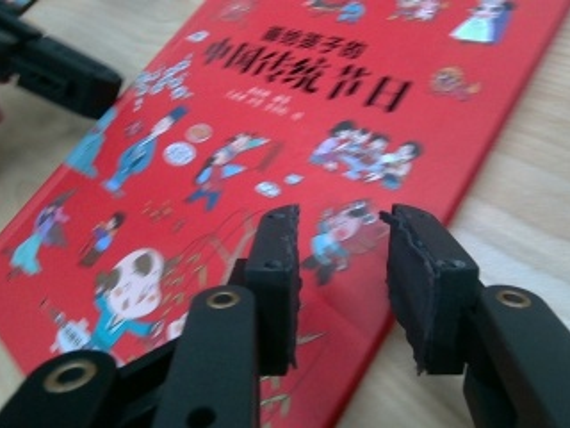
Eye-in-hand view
[request] Distance of the cover at (x=293, y=115) from the lens? A rough figure will do.
[reply] 16 centimeters.
[request] From the viewpoint of this shot, is the point at (x=328, y=97) under 20 centimeters away?
[reply] Yes.
[request] Can you tell me which is farther away, the point at (x=528, y=38) or the point at (x=538, y=378)?
[reply] The point at (x=528, y=38).
[request] Please give distance of the point at (x=319, y=164) from the cover at (x=293, y=115). A rough figure will do.
[reply] 3 centimeters.
[request] Is distance camera to the point at (x=27, y=353) smaller than 8.9 centimeters?
[reply] No.
[request] How far off is the point at (x=325, y=230) from whoever took this picture? A rough figure will do.
[reply] 13 centimeters.
[request] Let me know the depth of the point at (x=319, y=164). A rough figure will do.
[reply] 14 centimeters.
